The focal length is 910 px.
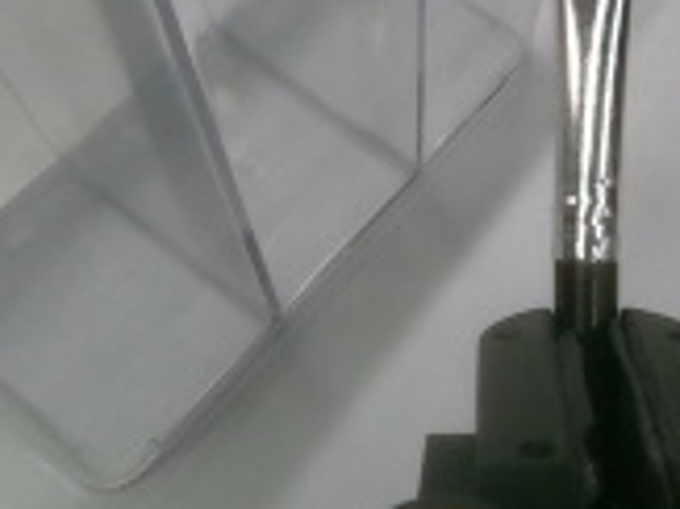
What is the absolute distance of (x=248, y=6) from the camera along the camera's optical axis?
104 mm

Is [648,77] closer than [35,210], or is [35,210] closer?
[35,210]

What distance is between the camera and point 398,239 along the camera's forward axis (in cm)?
17.8

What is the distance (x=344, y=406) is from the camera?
0.164m

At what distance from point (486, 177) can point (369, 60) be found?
0.056 m

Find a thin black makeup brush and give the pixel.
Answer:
(594, 60)

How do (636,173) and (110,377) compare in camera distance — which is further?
(636,173)

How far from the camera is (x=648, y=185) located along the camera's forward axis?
180 millimetres

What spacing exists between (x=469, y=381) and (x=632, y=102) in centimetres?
7.2

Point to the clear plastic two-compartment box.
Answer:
(64, 143)

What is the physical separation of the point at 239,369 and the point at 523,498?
101 mm

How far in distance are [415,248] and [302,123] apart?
0.053 metres

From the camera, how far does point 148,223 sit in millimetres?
116

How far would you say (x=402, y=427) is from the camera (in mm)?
162

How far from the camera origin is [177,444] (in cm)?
16.3

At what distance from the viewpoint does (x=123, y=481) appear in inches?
6.31

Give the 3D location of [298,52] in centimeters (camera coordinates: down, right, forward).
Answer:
(-2.5, -0.5, 11.8)

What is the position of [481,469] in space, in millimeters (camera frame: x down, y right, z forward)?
(18, 12, 73)

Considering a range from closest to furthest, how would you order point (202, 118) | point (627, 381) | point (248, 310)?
point (627, 381), point (202, 118), point (248, 310)
